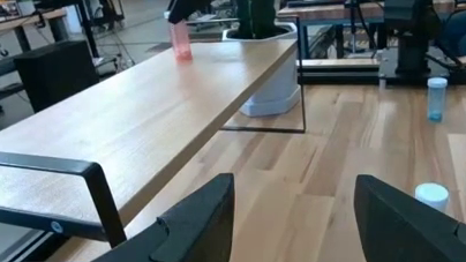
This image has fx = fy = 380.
[request] Is the pink bottle seen at (181, 42) still farther away than 20 cm along the line the tool tip is pointing? Yes or no?
[reply] Yes.
[request] What's the left-right separation from the fingertips to the pink bottle seen at (181, 42)?
[reply] 12.5 cm left.
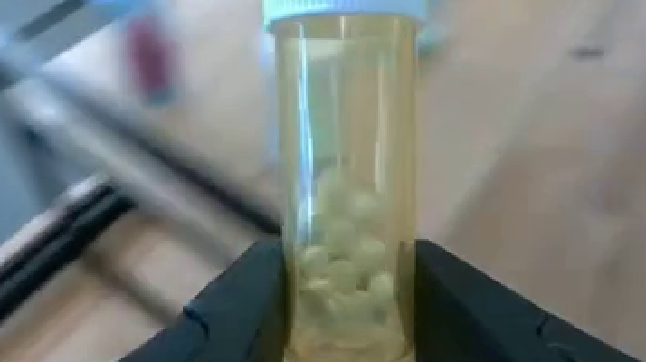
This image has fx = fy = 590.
[request] What's the left-right separation from the fingertips to the yellow medicine bottle?
[reply] 0.3 cm left.
